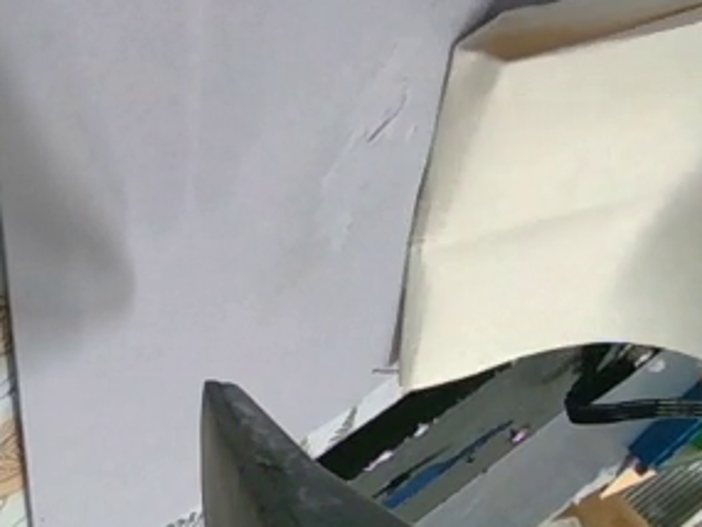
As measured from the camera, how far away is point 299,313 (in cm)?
21.0

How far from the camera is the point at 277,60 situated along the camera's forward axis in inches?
5.48

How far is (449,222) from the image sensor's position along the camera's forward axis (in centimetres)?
21.4

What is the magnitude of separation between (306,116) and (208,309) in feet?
0.136

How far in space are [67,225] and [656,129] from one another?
118 millimetres

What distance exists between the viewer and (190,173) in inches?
5.67

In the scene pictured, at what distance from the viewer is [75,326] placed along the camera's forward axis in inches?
5.97

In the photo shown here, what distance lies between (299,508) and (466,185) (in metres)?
0.114

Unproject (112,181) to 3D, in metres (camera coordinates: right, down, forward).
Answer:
(-0.030, -0.010, 0.132)

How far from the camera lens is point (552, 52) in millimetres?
175

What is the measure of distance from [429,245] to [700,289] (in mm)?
63

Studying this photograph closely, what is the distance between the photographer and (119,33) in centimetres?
11.3

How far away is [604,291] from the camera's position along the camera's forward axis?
0.840 ft

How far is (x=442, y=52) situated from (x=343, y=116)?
0.066 feet

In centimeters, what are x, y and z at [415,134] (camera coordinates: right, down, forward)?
(1.0, -2.2, 18.7)

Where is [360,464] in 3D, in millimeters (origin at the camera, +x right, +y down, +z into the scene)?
(1, 62, 337)

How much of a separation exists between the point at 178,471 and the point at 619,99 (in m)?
0.115

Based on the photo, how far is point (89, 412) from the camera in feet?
0.579
